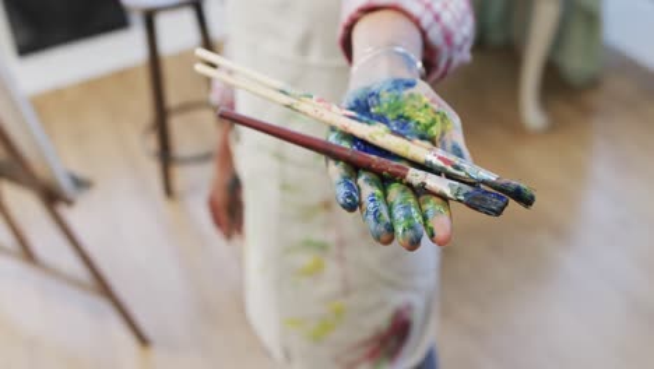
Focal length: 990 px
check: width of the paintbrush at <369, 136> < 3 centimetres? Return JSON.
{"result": true}

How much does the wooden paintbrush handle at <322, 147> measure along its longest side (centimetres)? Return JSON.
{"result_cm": 14.0}

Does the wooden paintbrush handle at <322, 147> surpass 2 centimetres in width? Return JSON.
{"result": false}

